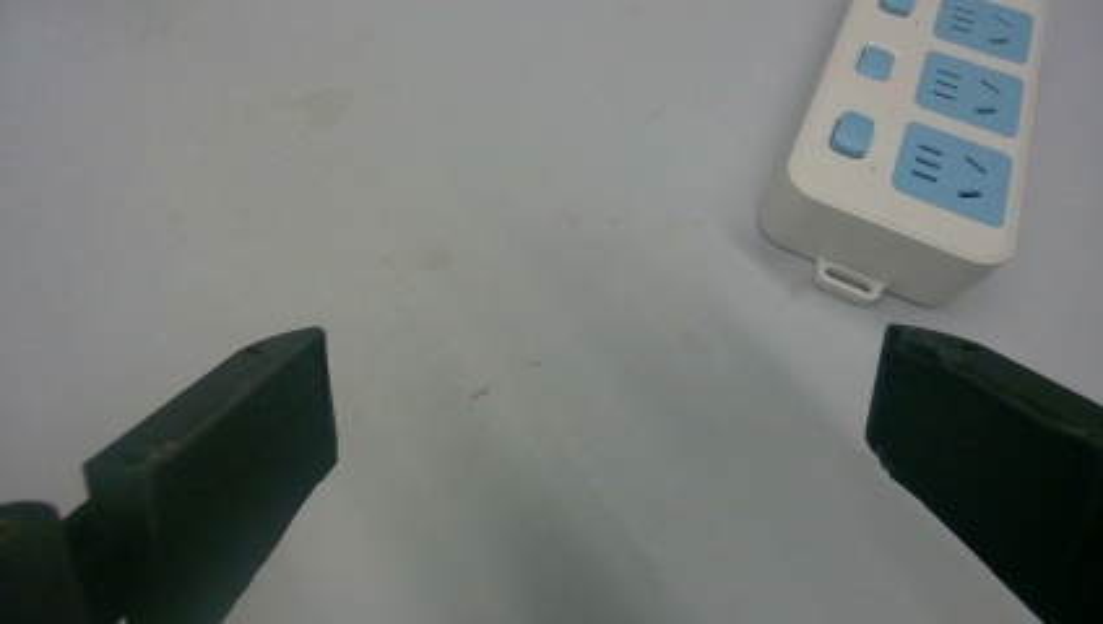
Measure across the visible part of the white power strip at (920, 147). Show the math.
Actual size ~ 7.2 cm
Edges: (798, 130), (1022, 162)
Size in pixels = sqrt((1022 - 798)**2 + (162 - 130)**2) = 226 px
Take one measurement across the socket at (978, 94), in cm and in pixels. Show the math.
Actual size ~ 3.3 cm
Edges: (922, 76), (1018, 108)
Size in pixels = sqrt((1018 - 922)**2 + (108 - 76)**2) = 101 px
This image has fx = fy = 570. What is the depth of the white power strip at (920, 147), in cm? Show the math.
Distance = focal length * actual size / size in pixels = 570 * 7.2 / 226 = 18.2 cm
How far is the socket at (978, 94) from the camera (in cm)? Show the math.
Distance = focal length * actual size / size in pixels = 570 * 3.3 / 101 = 18.6 cm
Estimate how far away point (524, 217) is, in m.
0.200
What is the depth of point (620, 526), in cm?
15.3
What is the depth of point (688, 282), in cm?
19.0
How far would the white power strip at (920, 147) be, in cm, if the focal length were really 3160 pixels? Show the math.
Distance = focal length * actual size / size in pixels = 3160 * 7.2 / 226 = 100.7 cm
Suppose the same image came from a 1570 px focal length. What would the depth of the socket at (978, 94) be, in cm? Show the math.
Distance = focal length * actual size / size in pixels = 1570 * 3.3 / 101 = 51.3 cm
